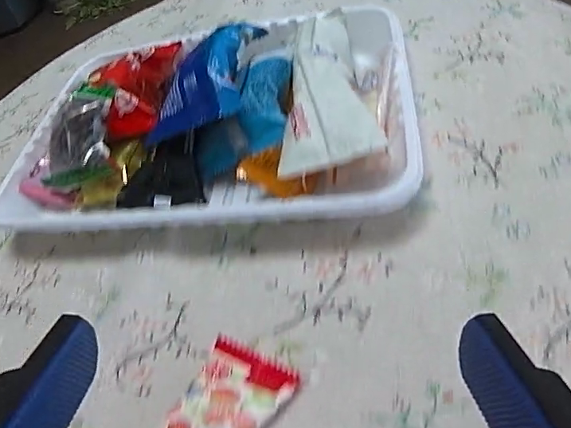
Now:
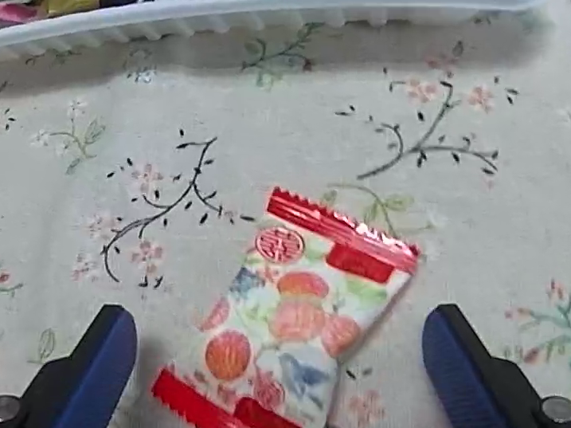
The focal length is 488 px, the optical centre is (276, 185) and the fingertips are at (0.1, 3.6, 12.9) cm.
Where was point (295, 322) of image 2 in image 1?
[218, 413]
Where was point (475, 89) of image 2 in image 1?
[363, 265]
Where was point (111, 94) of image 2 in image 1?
[125, 267]
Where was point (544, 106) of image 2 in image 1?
[412, 274]
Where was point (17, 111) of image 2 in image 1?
[62, 271]
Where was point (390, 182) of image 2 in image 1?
[294, 333]
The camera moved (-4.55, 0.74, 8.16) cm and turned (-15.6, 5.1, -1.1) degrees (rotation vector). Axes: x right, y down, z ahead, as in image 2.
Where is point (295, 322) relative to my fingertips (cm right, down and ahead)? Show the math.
In image 1: (218, 413)
Lens distortion: large, but it mostly cancels out here
Without the rotation = (218, 413) rotated by (15.6, -5.1, 1.1) degrees = (177, 267)
Shift in x = 177 − 295 = -118 px
Pixels from centre = 177 − 276 = -99 px
Depth = (focal length × move right − pixels from centre × move ahead) / shift = (488 × (-4.55) − (-99) × 8.16) / (-118) = (-2220.4 − (-807.84)) / (-118) = -1412.56 / (-118) = 12.0 cm
Right of the camera = (x − centre x) × depth / focal length = (295 − 276) × 12.0 / 488 = 0.5 cm
Down from the camera = (y − centre y) × depth / focal length = (322 − 185) × 12.0 / 488 = 3.4 cm
From the fingertips = (right, down, depth) − fingertips = (0.5, 3.4, 12.0) − (0.1, 3.6, 12.9) = (0.4, -0.2, -0.9) cm
Would closing now pinch that exact spot? yes
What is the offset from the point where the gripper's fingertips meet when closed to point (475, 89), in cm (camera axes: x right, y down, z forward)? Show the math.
In image 1: (363, 265)
Lens distortion: too large to triangulate
Estimated depth ≈ 15.0 cm
Right of the camera ≈ 6.6 cm
Down from the camera ≈ -3.2 cm
From the fingertips = (right, down, depth) − fingertips = (6.6, -3.2, 15.0) − (0.1, 3.6, 12.9) = (6.5, -6.8, 2.1) cm
Would closing now pinch that exact spot? no
